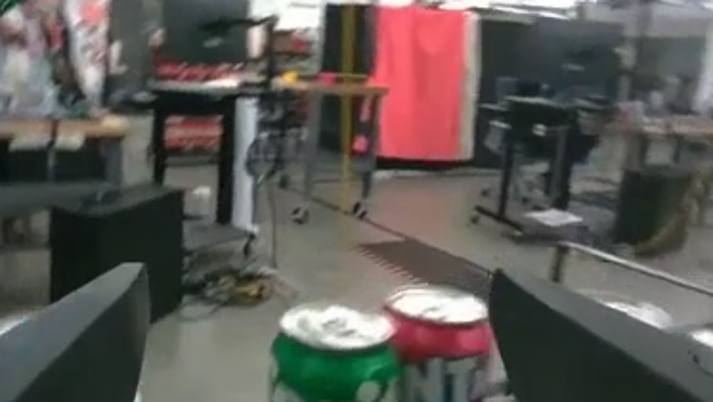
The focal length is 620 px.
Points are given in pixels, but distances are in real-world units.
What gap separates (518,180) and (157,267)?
307.4 centimetres

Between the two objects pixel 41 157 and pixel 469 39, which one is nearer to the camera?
pixel 41 157

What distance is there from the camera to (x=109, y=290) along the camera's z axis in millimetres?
89

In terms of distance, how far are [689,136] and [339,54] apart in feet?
8.253

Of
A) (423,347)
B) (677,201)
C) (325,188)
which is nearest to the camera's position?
(423,347)

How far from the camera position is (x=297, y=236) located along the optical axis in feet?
12.934

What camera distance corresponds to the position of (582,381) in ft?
0.283

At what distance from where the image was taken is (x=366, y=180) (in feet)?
15.757

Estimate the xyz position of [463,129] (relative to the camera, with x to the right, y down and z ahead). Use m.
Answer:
(0.925, -0.642, 5.693)

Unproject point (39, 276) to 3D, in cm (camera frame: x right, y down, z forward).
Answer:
(-158.4, 38.1, 290.7)

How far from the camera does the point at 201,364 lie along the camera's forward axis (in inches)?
90.03

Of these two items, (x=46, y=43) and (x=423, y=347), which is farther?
(x=46, y=43)

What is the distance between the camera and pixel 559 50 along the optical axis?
427.0 centimetres

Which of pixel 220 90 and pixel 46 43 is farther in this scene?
pixel 220 90

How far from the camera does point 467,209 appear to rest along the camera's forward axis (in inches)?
194.37

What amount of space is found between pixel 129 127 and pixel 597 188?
3454 millimetres

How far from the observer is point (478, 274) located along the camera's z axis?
3487 millimetres

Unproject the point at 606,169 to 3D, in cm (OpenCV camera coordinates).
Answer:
(176.4, -23.1, 472.2)

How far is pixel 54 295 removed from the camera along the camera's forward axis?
7.538 ft

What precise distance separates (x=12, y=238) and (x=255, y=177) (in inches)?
54.01

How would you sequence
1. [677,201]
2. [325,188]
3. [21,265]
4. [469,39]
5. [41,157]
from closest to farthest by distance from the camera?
1. [41,157]
2. [21,265]
3. [677,201]
4. [325,188]
5. [469,39]

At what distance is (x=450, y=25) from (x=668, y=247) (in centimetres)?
246.4

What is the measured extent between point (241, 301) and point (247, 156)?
0.977 metres
